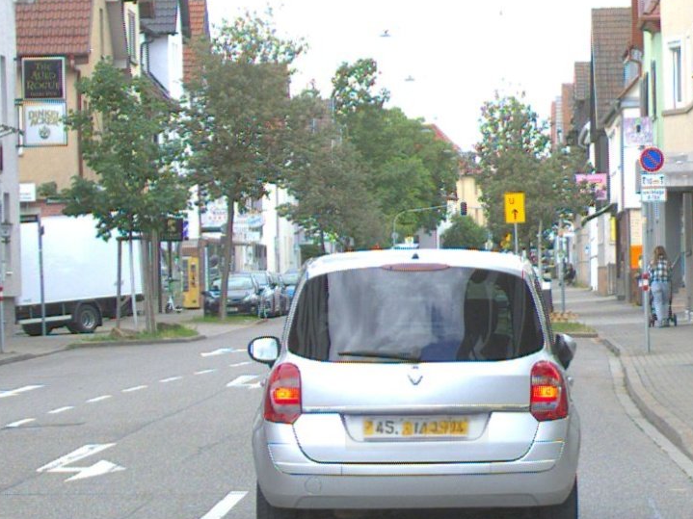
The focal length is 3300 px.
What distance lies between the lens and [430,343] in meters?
16.1

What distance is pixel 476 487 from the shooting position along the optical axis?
1591 centimetres

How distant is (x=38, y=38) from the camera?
77.2 metres

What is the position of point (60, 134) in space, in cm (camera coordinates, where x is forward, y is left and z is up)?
(7838, 675, 294)

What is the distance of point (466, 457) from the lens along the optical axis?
1593cm

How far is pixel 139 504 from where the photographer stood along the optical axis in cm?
2158

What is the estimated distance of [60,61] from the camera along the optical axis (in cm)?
7839

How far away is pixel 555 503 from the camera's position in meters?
16.0

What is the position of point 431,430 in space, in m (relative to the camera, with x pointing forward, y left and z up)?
(15.96, -0.41, -0.83)

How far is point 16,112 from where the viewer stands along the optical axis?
2903 inches

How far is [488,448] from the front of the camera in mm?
16055
